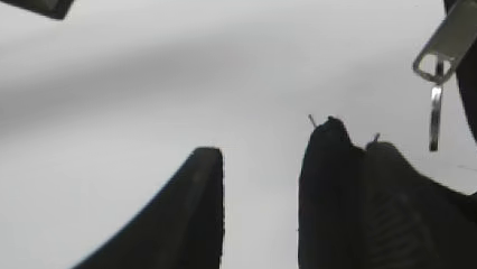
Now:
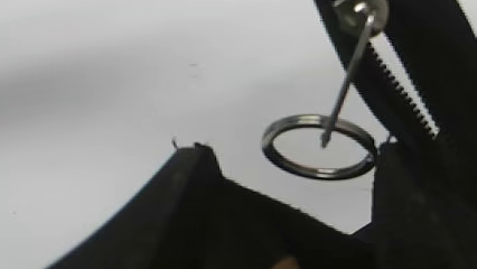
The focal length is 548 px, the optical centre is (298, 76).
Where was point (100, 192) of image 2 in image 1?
hidden
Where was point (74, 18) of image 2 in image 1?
[184, 7]
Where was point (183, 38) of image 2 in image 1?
[282, 26]
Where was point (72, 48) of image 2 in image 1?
[183, 35]
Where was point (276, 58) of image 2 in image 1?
[369, 45]
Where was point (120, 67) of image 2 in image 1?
[226, 52]
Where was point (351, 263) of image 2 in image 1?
[466, 212]
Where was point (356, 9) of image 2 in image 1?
out of view
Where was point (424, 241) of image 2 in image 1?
on the gripper
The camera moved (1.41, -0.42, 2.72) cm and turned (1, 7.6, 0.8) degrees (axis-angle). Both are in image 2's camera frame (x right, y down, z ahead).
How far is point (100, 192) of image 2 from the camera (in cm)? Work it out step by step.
In image 1: hidden, so can't triangulate
Depth by eye ~ 33.6 cm
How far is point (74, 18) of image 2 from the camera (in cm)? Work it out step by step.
In image 1: (184, 7)
Lens distortion: small
Corrected for the turn = (184, 7) rotated by (-1, -7.6, -0.8) degrees = (105, 16)
Disparity in x = 105 - 74 = 31 px
Pixels from centre = 105 - 298 = -193 px
Depth = (focal length * move right - pixels from centre * move ahead) / disparity = (548 * 1.41 - (-193) * 2.72) / 31 = (772.68 - (-524.96)) / 31 = 1297.64 / 31 = 41.9 cm
